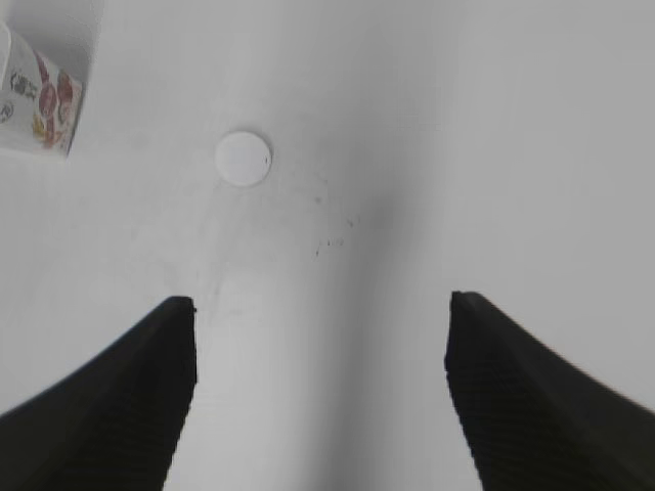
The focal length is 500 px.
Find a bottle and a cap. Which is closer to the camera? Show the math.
Bottle: at (36, 102), depth: about 28.0 cm
Cap: at (244, 159), depth: about 35.4 cm
Comparison: 28.0 < 35.4
Closer to the camera: bottle
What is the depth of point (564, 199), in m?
0.38
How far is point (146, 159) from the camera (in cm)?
34.8
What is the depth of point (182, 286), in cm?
34.9
